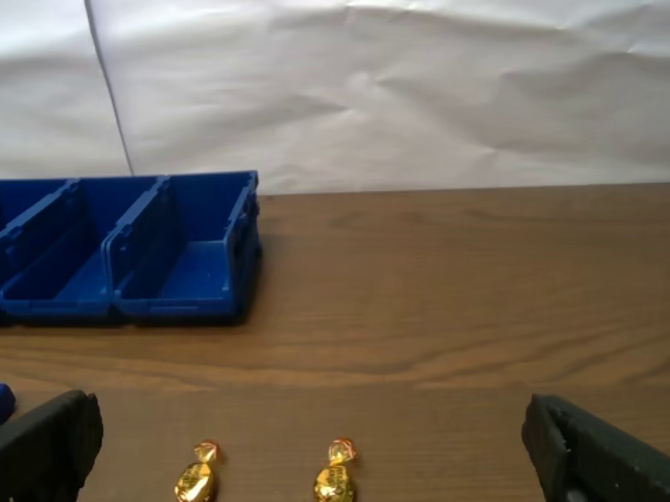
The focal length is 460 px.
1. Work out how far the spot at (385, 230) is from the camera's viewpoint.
around 525 millimetres
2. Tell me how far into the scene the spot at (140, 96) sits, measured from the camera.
around 547 millimetres
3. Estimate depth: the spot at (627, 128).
around 573 millimetres
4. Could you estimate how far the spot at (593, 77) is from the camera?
around 541 millimetres
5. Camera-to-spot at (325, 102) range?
around 551 millimetres
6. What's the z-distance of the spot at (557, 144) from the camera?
around 583 millimetres
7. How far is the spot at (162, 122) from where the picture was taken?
around 562 millimetres
